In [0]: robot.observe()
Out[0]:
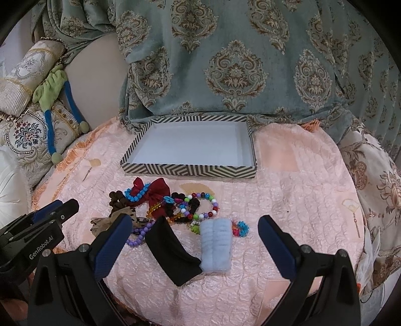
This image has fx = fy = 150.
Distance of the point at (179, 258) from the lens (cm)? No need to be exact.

19 cm.

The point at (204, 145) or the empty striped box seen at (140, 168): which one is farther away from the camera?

The point at (204, 145).

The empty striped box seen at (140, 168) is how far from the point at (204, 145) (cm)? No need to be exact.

18 cm.

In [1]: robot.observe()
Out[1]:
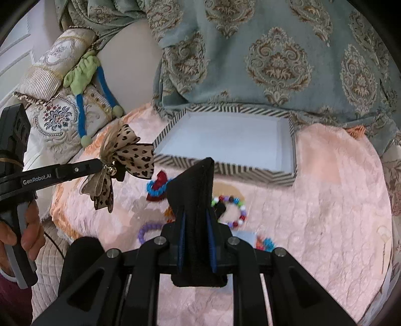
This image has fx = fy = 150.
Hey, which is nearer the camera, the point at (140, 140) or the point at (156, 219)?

The point at (156, 219).

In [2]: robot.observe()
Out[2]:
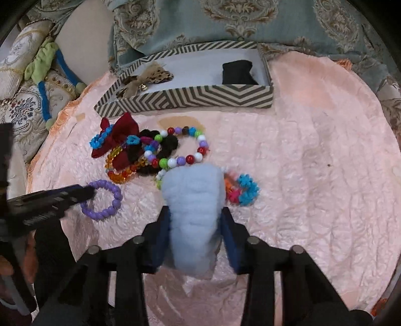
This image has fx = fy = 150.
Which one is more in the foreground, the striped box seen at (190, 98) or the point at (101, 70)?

The striped box seen at (190, 98).

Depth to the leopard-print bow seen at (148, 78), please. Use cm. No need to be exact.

27 cm.

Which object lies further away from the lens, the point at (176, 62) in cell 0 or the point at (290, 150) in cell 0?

The point at (176, 62) in cell 0.

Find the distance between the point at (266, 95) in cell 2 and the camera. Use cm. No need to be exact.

16 cm.

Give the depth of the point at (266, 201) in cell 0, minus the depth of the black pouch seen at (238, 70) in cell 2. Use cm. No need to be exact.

8 cm.

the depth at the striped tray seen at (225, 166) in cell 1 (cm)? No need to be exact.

27 cm.

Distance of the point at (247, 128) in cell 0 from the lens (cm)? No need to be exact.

42 cm.

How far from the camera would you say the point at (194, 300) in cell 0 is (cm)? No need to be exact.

16 cm.

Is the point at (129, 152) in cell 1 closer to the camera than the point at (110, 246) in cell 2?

No.

